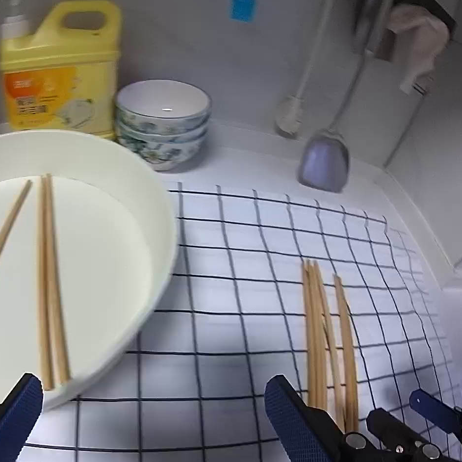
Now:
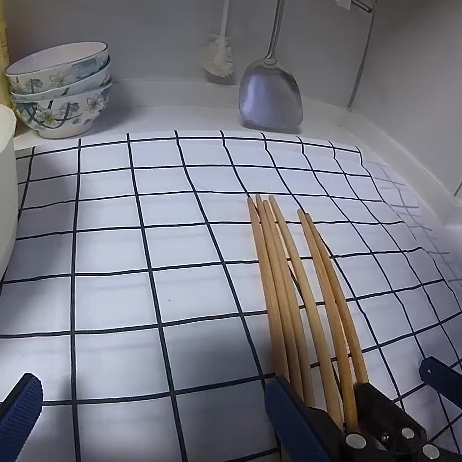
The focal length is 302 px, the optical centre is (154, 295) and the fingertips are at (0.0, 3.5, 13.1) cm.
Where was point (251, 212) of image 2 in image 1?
[303, 274]
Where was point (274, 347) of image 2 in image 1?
[309, 375]
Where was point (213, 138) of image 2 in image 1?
[281, 202]
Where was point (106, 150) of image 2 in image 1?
[201, 200]
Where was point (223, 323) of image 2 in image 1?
[282, 356]
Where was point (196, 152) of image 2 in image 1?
[268, 213]
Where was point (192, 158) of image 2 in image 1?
[265, 219]
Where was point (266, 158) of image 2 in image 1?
[317, 225]
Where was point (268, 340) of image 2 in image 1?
[306, 370]
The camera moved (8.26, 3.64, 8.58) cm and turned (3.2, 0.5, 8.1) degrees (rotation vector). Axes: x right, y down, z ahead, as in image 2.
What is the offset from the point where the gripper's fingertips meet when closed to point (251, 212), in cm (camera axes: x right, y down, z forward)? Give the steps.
Match in image 1: (303, 274)
Lens distortion: large, but it mostly cancels out here
Corrected for the turn = (303, 274) rotated by (-3.2, -0.5, -8.1) degrees = (296, 270)
Disparity in y = 270 - 212 = 58 px
Pixels from centre = 270 - 295 = -25 px
Depth = (focal length × move down - pixels from centre × move ahead) / disparity = (302 × 3.64 - (-25) × 8.58) / 58 = (1099.28 - (-214.5)) / 58 = 1313.78 / 58 = 22.7 cm
Right of the camera ≈ 7.8 cm
Down from the camera ≈ -6.7 cm
Offset = (right, down, depth) - fingertips = (7.8, -6.7, 22.7) - (0.0, 3.5, 13.1) = (7.8, -10.2, 9.6) cm
Would the fingertips close on that exact spot? no
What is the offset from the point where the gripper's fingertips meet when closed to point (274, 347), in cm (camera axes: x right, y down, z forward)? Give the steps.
Match in image 1: (309, 375)
Lens distortion: too large to triangulate
Depth by eye ≈ 15.4 cm
Right of the camera ≈ 6.6 cm
Down from the camera ≈ 2.8 cm
Offset = (right, down, depth) - fingertips = (6.6, 2.8, 15.4) - (0.0, 3.5, 13.1) = (6.6, -0.7, 2.3) cm
Would the fingertips close on that exact spot? no
